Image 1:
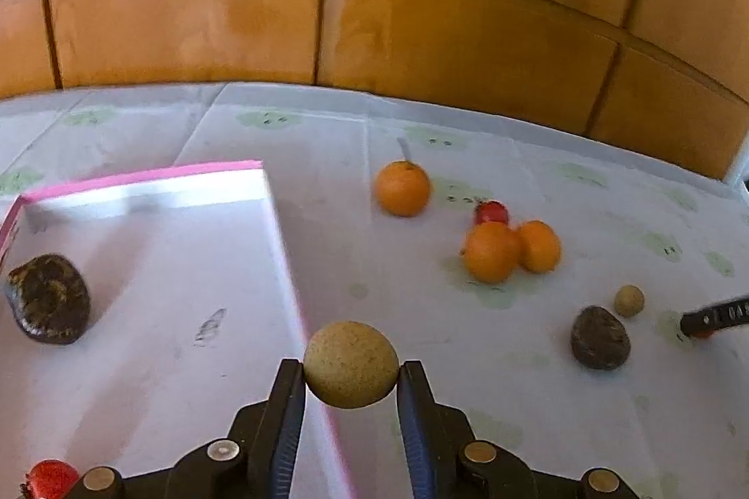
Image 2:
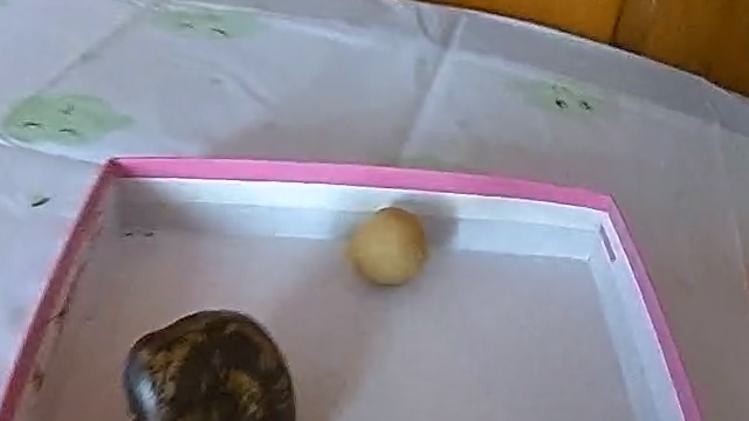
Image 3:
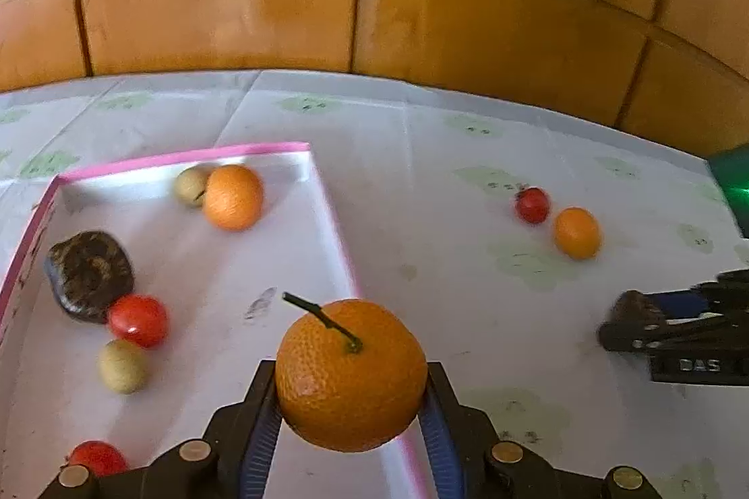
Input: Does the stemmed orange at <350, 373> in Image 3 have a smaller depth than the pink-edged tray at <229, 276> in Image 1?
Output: Yes
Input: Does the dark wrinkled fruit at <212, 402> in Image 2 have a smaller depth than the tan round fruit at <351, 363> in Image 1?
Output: No
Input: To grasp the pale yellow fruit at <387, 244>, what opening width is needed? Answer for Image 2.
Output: 0.027 metres
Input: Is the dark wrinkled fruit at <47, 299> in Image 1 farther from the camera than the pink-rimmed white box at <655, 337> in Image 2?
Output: No
